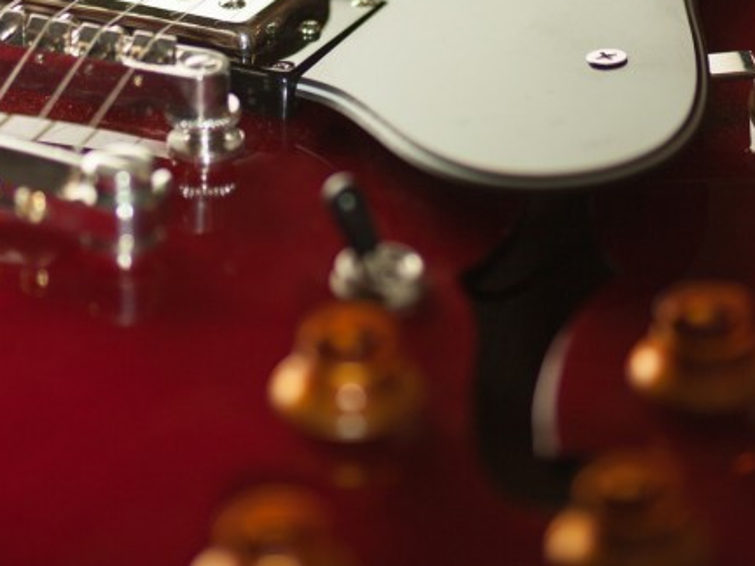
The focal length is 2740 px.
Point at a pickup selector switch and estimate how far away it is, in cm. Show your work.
Pixel: (369, 254)
Opposite edges: (327, 179), (402, 310)
Span in the image = sqrt((402 - 327)^2 + (310 - 179)^2) = 151 px
Actual span ≈ 2.3 cm
Distance from the camera = focal length * actual span / span in the image = 2740 * 2.3 / 151 = 41.7 cm
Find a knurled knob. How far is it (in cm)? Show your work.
Pixel: (348, 376)
Opposite edges: (277, 365), (422, 385)
Span in the image = sqrt((422 - 277)^2 + (385 - 365)^2) = 146 px
Actual span ≈ 2.1 cm
Distance from the camera = focal length * actual span / span in the image = 2740 * 2.1 / 146 = 39.4 cm
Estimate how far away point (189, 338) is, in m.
0.421
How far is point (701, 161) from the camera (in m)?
0.468
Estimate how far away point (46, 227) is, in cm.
44.8
